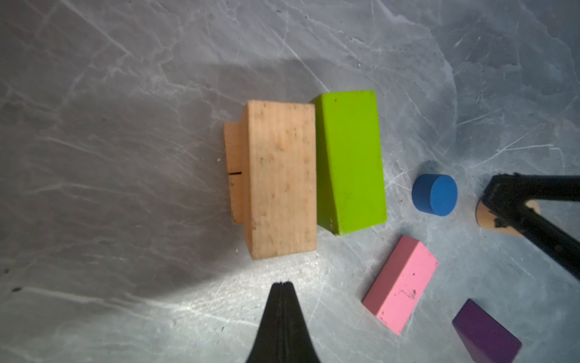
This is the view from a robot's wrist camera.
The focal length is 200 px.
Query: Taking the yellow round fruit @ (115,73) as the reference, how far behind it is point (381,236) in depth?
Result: Can't see any yellow round fruit
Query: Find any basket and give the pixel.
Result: Not in the image
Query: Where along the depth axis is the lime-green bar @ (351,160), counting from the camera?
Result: 9.4 cm
